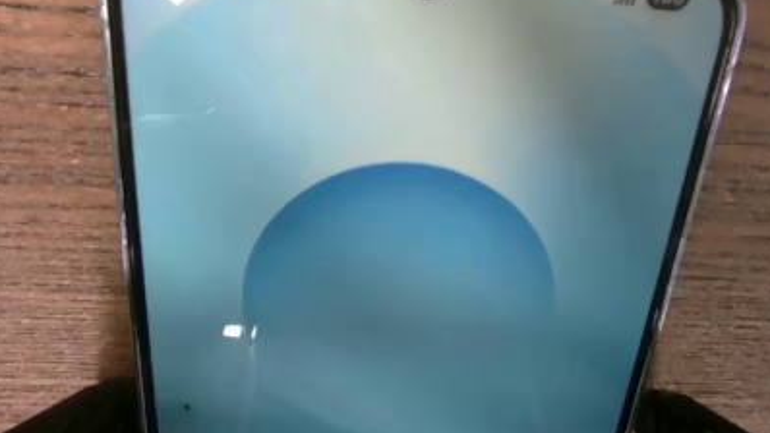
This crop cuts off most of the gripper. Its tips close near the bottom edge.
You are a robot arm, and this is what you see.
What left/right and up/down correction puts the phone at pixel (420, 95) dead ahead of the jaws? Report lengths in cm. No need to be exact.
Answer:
0 cm to the right, 5 cm up
